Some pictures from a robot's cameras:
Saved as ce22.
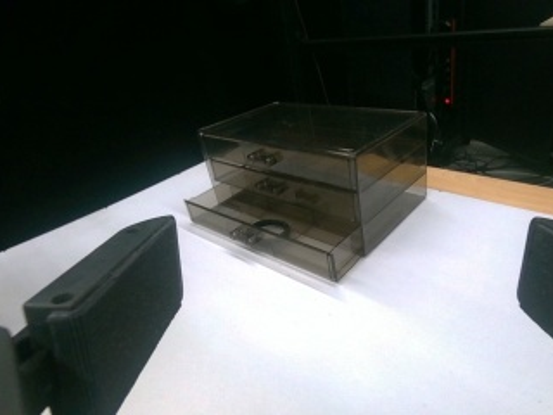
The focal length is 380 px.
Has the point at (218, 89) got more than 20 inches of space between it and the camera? Yes
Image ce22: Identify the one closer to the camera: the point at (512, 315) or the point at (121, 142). The point at (512, 315)
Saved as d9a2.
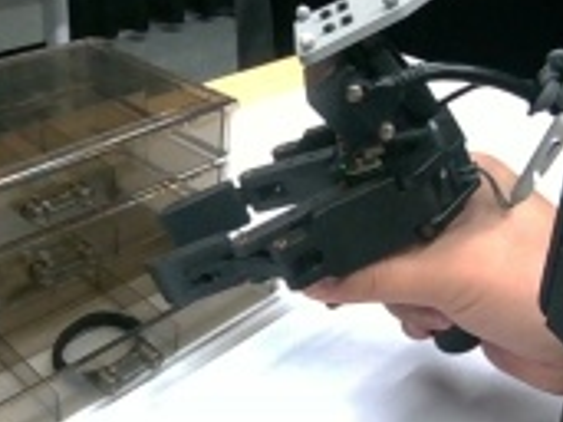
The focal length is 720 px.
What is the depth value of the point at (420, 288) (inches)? 11.5 inches
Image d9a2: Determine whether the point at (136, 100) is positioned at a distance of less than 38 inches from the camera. Yes
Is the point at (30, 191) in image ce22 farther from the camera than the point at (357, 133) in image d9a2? Yes
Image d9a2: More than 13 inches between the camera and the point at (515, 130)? Yes
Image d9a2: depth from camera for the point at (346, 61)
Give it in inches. 10.7 inches
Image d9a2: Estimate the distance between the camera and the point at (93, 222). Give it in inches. 13.5 inches
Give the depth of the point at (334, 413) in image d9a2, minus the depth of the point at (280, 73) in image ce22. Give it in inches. -40.8 inches
